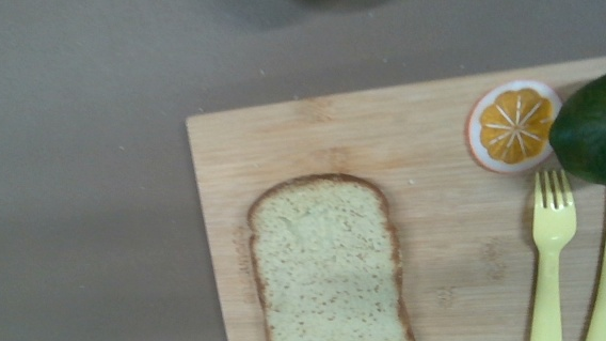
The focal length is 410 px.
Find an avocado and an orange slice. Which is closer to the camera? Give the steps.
Avocado: pixel (578, 128), depth ≈ 22.2 cm
Orange slice: pixel (510, 123), depth ≈ 26.3 cm
Depths: 22.2 < 26.3
Closer: avocado
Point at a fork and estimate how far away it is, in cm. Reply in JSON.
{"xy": [555, 222], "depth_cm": 27.1}
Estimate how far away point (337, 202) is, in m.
0.29
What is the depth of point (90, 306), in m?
0.39
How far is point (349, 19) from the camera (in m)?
0.28
